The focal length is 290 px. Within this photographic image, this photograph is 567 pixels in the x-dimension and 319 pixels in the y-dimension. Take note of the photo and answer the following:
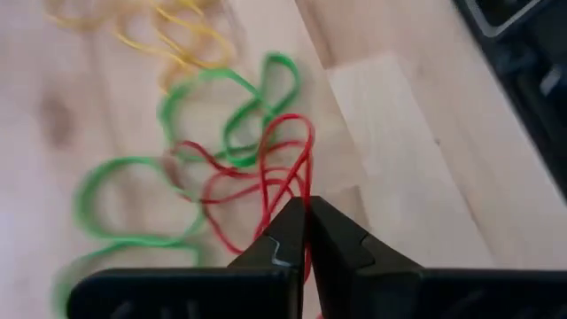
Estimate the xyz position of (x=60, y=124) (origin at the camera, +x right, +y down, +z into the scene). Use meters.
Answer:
(-0.130, -0.022, 0.164)

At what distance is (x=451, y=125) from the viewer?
16.3 centimetres

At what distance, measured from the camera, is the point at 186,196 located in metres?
0.156

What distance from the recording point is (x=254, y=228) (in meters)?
0.152

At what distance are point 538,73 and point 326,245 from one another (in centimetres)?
17.9

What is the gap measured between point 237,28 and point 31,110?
13.1cm

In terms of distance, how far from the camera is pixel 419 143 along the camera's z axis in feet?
0.527

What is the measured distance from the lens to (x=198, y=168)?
0.521 feet

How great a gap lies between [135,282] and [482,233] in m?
0.170

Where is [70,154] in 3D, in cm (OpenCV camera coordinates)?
(-12.2, -0.4, 16.1)

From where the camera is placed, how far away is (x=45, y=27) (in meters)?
0.178

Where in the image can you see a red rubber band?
[275,173]

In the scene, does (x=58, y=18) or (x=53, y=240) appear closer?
(x=53, y=240)

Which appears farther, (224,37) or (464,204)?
(224,37)

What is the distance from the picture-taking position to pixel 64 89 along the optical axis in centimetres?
16.9

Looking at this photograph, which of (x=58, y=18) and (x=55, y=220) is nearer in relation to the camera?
(x=55, y=220)

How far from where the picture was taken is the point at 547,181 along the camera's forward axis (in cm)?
15.6

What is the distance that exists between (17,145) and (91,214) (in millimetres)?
62
